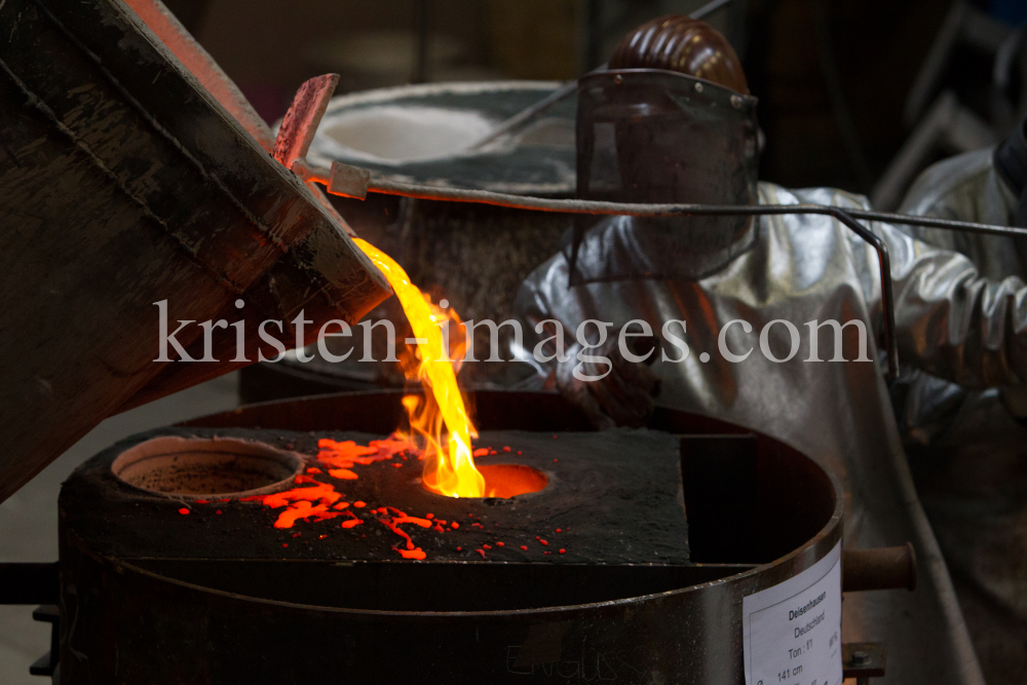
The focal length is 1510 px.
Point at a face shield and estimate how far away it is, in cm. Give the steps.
Pixel: (663, 169)
Edges: (651, 276), (674, 73)
Size in the image = sqrt((674 - 651)^2 + (276 - 73)^2) = 204 px
Actual size ≈ 29.6 cm
Distance = focal length * actual size / size in the image = 1510 * 29.6 / 204 = 219.1 cm
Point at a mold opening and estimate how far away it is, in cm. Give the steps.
Pixel: (205, 466)
Edges: (111, 464), (302, 468)
Size in the image = sqrt((302 - 111)^2 + (468 - 464)^2) = 191 px
Actual size ≈ 22.8 cm
Distance = focal length * actual size / size in the image = 1510 * 22.8 / 191 = 180.3 cm
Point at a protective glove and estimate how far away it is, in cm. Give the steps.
Pixel: (610, 383)
Edges: (557, 367), (654, 397)
Size in the image = sqrt((654 - 557)^2 + (397 - 367)^2) = 102 px
Actual size ≈ 13.3 cm
Distance = focal length * actual size / size in the image = 1510 * 13.3 / 102 = 196.9 cm
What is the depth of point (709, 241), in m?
2.230
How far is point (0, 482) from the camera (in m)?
1.428
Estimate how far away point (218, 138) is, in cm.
138.0
